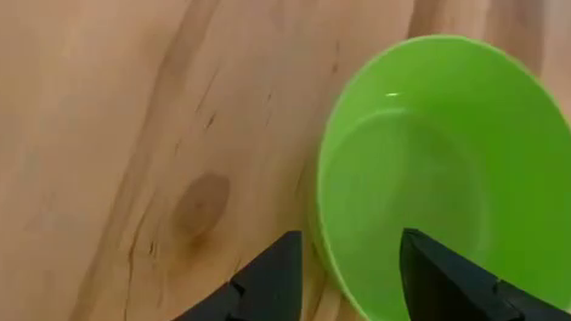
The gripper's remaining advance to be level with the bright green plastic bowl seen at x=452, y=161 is 7.6 centimetres.
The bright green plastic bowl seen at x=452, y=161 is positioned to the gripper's right.
